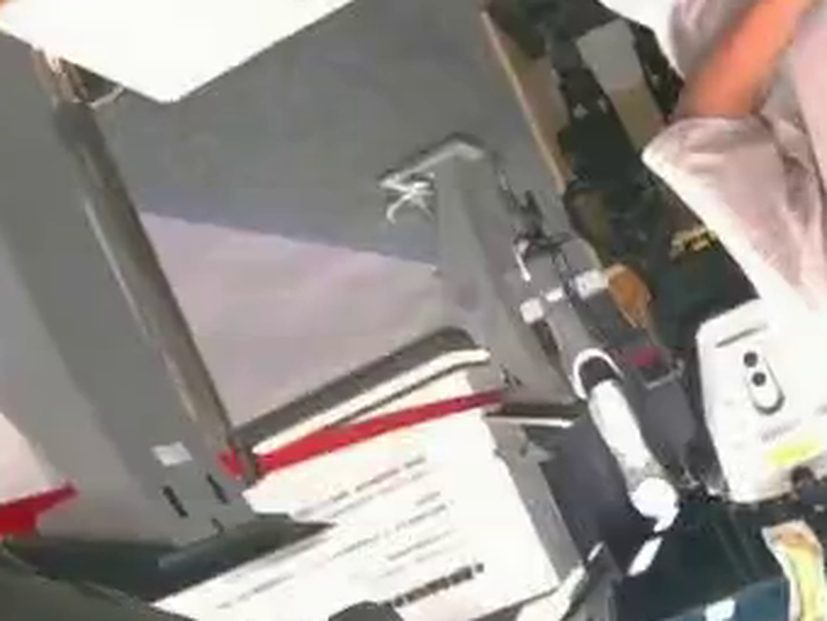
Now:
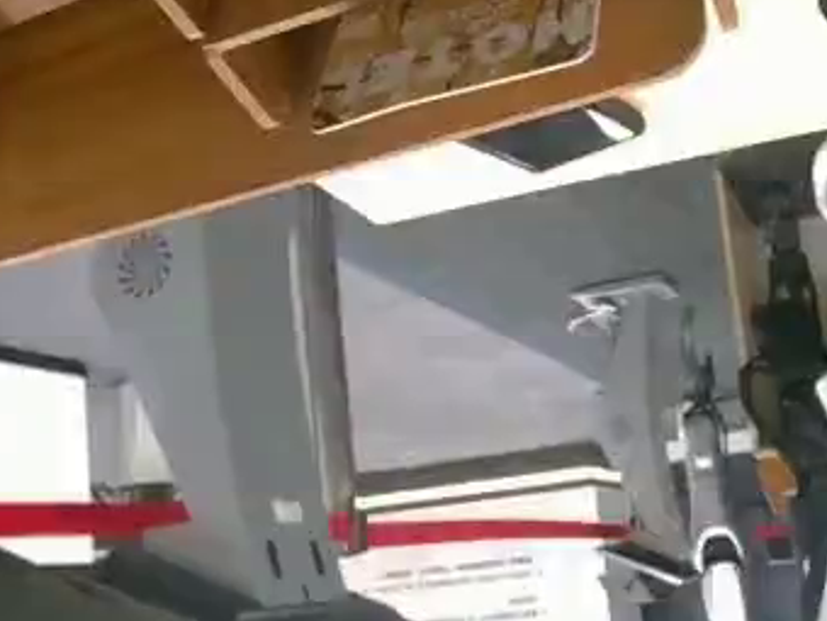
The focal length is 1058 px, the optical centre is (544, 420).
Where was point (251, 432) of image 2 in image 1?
[110, 389]
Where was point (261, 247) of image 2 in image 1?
[53, 209]
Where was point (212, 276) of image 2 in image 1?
[14, 247]
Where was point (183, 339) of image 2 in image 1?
[7, 319]
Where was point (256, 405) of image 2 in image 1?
[105, 362]
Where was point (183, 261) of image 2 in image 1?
out of view
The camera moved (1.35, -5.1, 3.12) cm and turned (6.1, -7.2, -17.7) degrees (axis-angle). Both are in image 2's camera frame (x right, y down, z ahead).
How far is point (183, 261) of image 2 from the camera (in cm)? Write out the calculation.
In image 1: out of view, so can't triangulate
Depth ~ 134.2 cm
